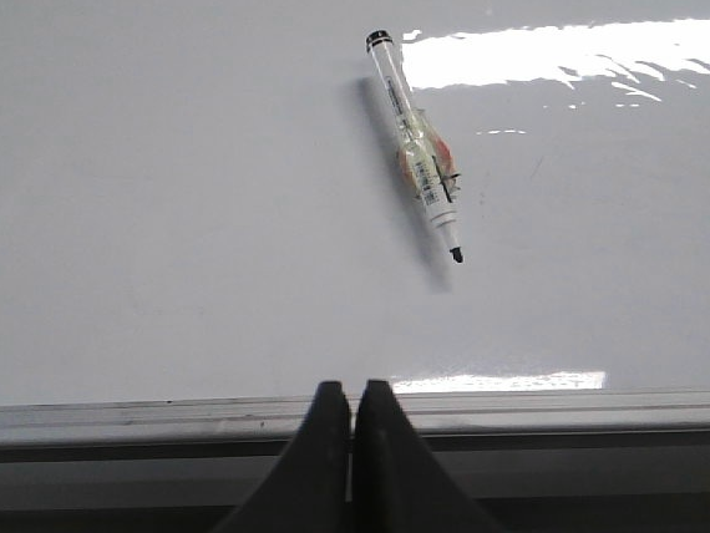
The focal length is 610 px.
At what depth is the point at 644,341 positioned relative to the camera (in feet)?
1.068

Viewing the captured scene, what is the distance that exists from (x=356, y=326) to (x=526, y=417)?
0.097 meters

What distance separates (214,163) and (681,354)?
271mm

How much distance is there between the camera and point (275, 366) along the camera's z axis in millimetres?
319

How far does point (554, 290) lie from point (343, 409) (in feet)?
0.838

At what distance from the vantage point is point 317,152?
34.9cm

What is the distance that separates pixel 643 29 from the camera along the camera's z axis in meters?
0.369

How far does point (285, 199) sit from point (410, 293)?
87 mm

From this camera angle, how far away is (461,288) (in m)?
0.331

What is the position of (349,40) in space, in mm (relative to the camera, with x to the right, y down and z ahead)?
(-3, -136, 367)

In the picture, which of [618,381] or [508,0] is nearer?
[618,381]

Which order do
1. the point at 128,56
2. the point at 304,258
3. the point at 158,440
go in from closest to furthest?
1. the point at 158,440
2. the point at 304,258
3. the point at 128,56

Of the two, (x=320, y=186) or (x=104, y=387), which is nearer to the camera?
(x=104, y=387)

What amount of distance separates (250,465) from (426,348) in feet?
0.355

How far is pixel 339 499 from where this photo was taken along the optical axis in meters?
0.079

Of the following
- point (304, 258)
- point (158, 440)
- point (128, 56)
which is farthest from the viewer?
point (128, 56)

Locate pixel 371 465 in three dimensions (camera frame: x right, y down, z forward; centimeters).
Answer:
(0.2, 2.8, 8.7)

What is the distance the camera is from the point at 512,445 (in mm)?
316

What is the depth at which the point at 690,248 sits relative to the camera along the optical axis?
338mm

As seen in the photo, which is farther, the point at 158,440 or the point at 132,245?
the point at 132,245

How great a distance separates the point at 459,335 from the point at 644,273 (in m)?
0.107

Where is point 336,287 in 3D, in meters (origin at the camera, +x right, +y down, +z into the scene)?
(-0.010, 0.011, 0.330)

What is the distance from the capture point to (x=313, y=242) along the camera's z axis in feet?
1.101
